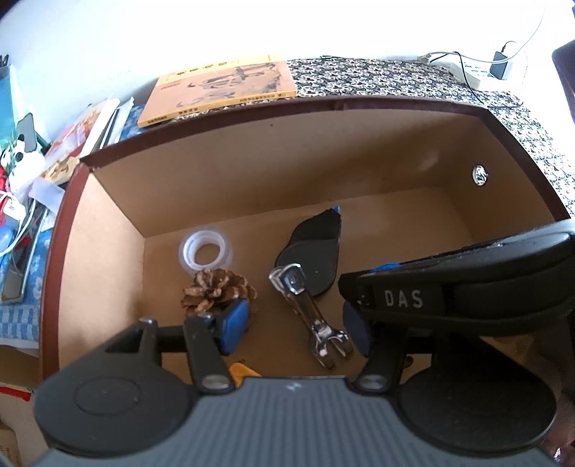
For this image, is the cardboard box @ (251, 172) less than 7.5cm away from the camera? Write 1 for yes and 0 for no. 0
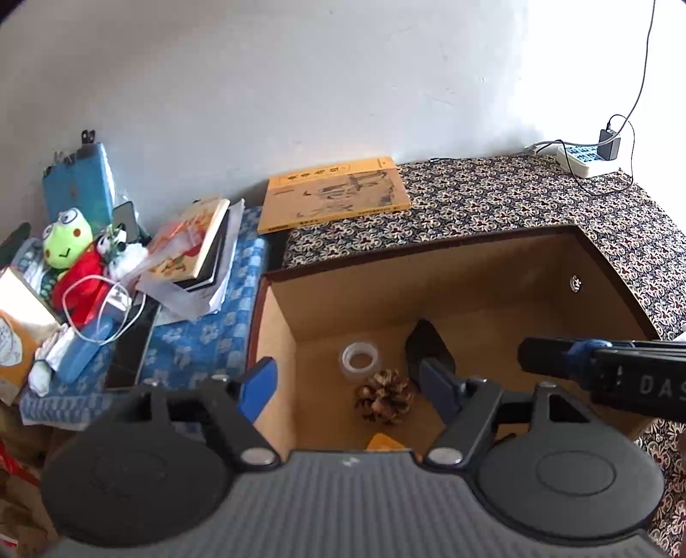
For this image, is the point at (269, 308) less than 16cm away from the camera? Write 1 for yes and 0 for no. 0
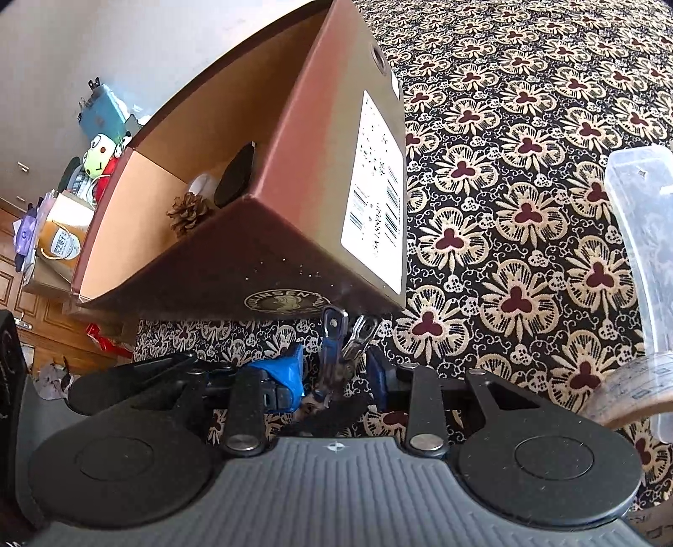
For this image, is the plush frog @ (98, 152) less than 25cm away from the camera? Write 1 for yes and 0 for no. 0
